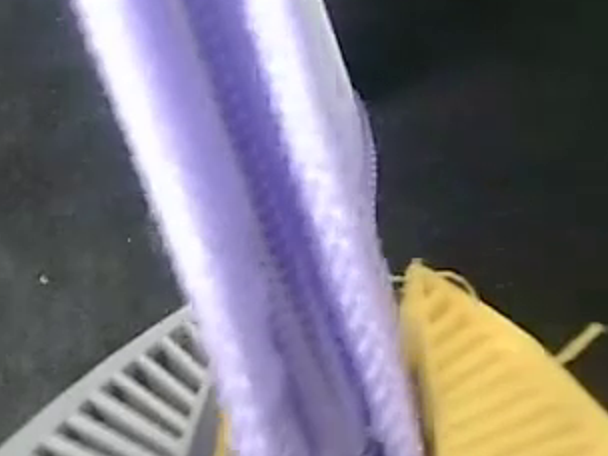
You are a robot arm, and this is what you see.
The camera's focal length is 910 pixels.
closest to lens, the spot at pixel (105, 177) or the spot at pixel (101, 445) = spot at pixel (101, 445)
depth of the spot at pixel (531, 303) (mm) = 230
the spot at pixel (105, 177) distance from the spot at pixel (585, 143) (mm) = 113
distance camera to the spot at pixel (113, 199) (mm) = 222
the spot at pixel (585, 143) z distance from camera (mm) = 205
